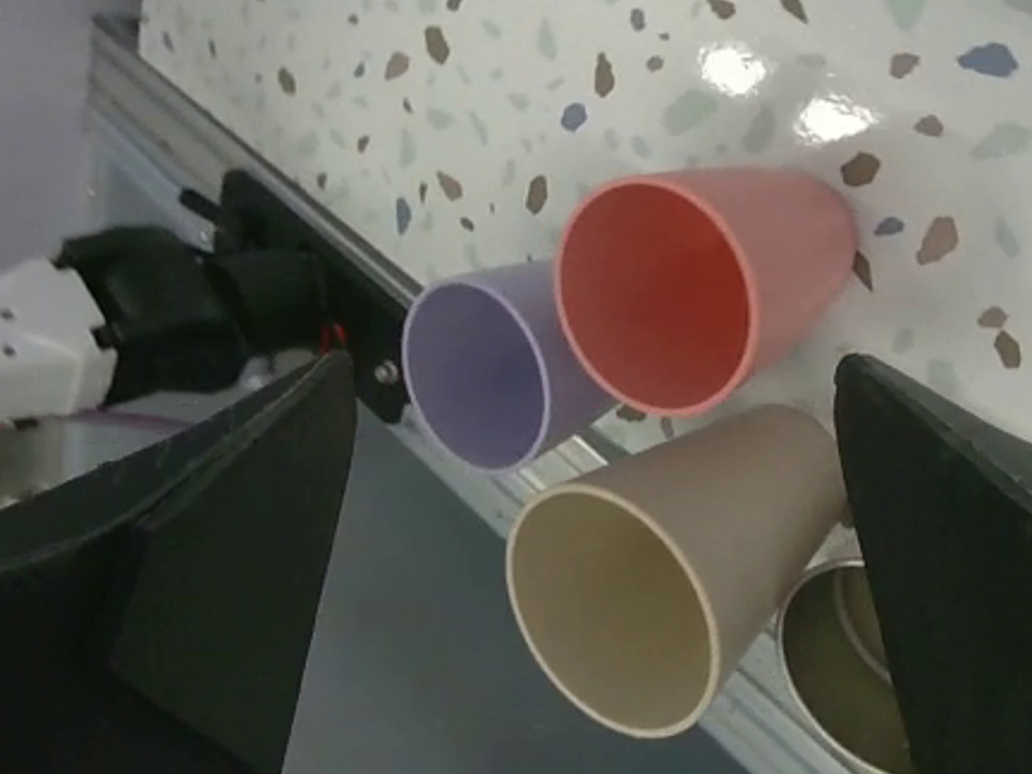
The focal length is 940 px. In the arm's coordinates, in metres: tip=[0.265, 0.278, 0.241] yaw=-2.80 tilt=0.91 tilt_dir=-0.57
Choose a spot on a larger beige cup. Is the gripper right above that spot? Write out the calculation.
Larger beige cup: at (634, 548)
Spot straight below the gripper: (1011, 214)
Offset right in the image ~ -0.109 m
Offset up in the image ~ -0.132 m
Image right, in the arm's axes = (cos(yaw), sin(yaw)) = (cos(-2.80), sin(-2.80)) = (-0.942, -0.335)
Image up, in the arm's axes = (-sin(yaw), cos(yaw)) = (0.335, -0.942)
Move = offset right * image right + offset up * image up = -0.109 * (-0.942, -0.335) + (-0.132) * (0.335, -0.942) = (0.058, 0.161) m
Goal = tip + move = (0.265, 0.278) + (0.058, 0.161) = (0.323, 0.439) m
Distance to move = sqrt(0.058**2 + 0.161**2) = 0.171 m
Lined up (within 0.02 m)? 0.171 >= 0.02, so no
